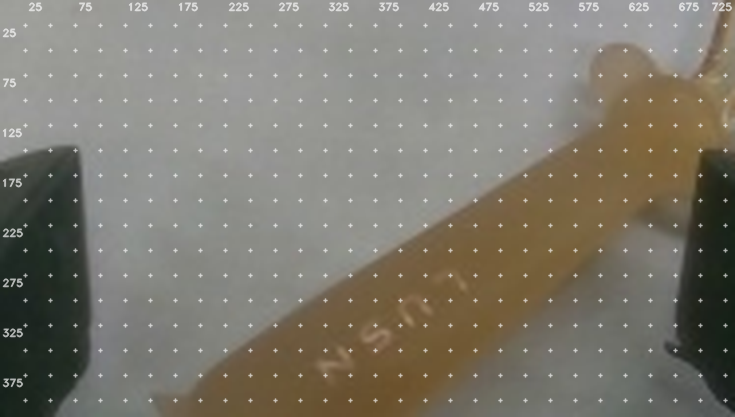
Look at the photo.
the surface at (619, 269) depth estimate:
12 cm
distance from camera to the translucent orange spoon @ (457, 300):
10 cm
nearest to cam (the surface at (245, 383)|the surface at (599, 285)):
the surface at (245, 383)
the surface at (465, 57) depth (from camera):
13 cm
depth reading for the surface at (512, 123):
12 cm
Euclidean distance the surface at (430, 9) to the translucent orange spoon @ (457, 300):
5 cm
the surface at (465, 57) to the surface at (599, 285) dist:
4 cm
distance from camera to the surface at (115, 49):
13 cm
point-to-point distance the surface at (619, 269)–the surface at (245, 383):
5 cm
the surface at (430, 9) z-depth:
13 cm
